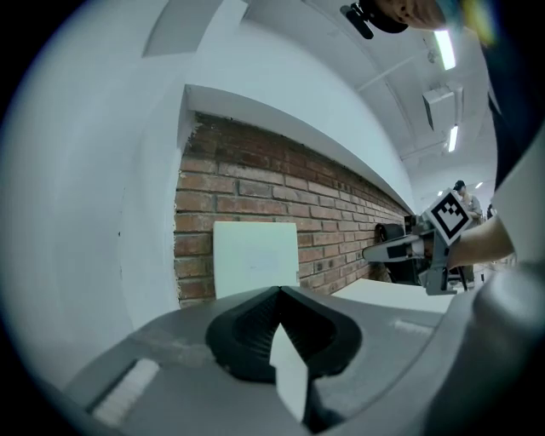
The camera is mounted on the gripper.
Along the camera's viewing axis, the point at column 337, row 130 is 0.470 meters out.
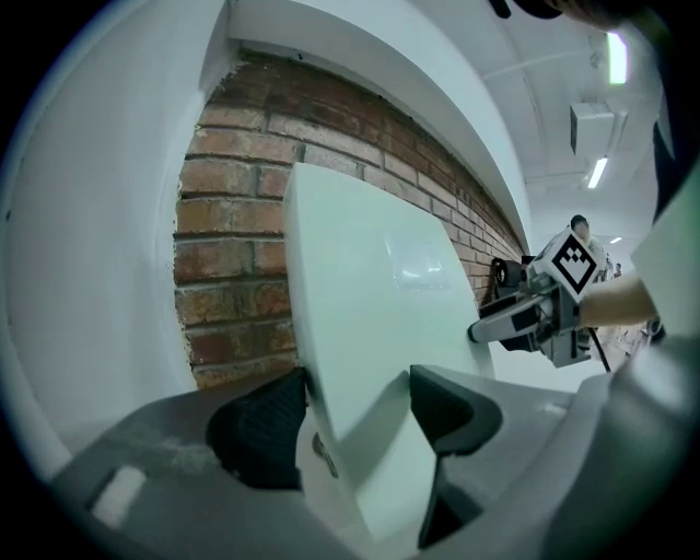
Along the camera's viewing axis, the point at column 292, row 212 is 0.097 meters out.
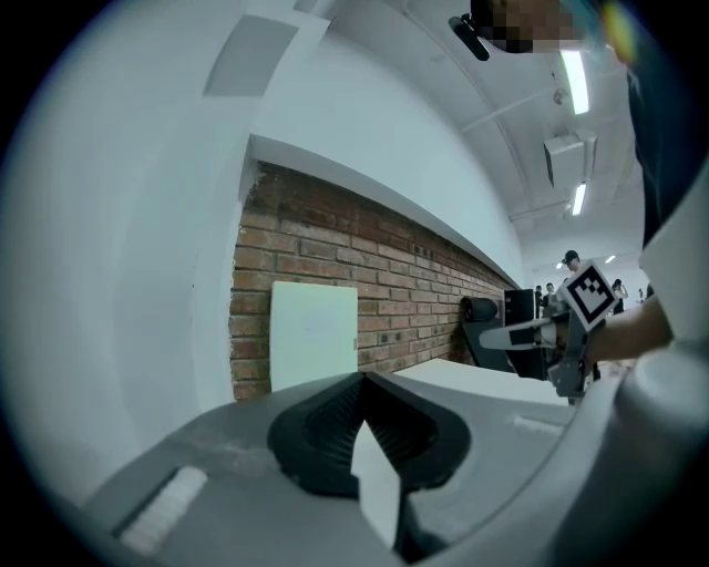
Along the camera's viewing axis, the point at column 223, row 388 is 0.275 meters out.
